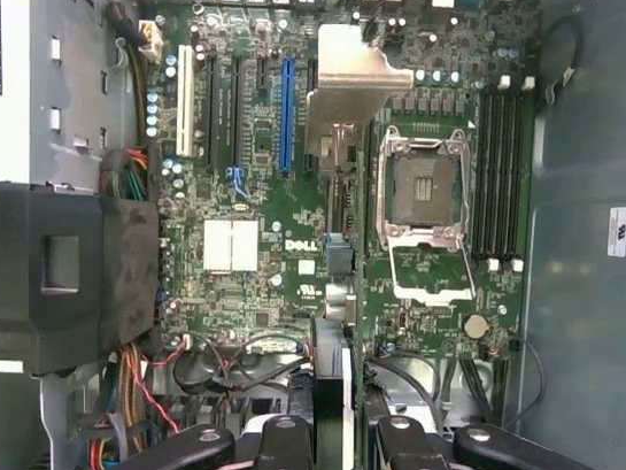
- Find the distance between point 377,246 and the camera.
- ~37.9 cm
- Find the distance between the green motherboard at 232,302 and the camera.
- ~37.9 cm
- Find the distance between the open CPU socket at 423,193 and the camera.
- ~37.8 cm
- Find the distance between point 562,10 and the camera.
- ~34.0 cm
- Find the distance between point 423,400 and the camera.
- ~31.7 cm
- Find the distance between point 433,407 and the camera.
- ~31.4 cm
